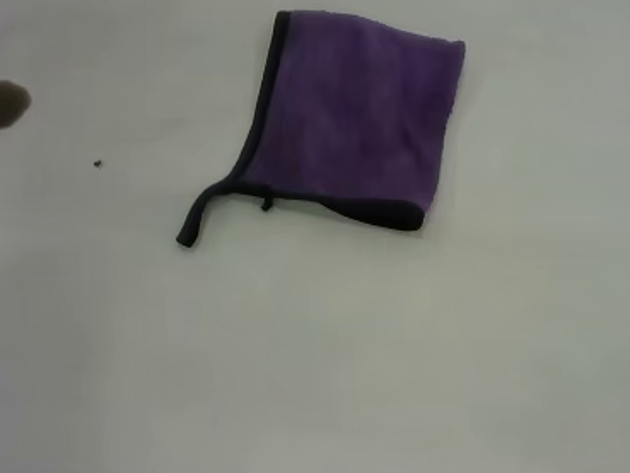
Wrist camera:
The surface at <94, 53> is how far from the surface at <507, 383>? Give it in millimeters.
roughly 310 mm
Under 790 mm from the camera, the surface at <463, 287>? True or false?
true
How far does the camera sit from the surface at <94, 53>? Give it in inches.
roughly 24.6 in
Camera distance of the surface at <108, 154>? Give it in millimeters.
roughly 584 mm
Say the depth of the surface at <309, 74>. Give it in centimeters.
roughly 58.9 cm
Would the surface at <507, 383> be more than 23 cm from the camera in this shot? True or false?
true
